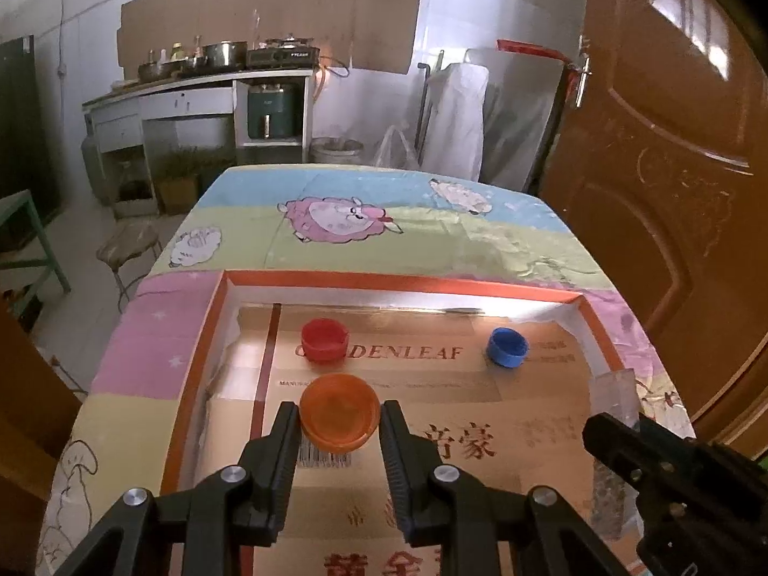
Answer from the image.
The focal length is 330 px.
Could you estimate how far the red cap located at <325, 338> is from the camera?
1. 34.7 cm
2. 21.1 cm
2. 21.1 cm
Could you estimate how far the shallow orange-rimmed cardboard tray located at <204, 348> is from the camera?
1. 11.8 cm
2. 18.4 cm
2. 18.4 cm
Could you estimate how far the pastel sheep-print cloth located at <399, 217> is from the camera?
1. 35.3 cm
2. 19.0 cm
1. 35.3 cm
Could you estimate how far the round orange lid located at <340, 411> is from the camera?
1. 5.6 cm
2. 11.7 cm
2. 11.7 cm
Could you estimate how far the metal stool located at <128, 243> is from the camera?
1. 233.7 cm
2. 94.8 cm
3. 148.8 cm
2. 94.8 cm
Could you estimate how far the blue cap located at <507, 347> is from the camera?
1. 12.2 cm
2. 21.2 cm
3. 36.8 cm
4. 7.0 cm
2. 21.2 cm
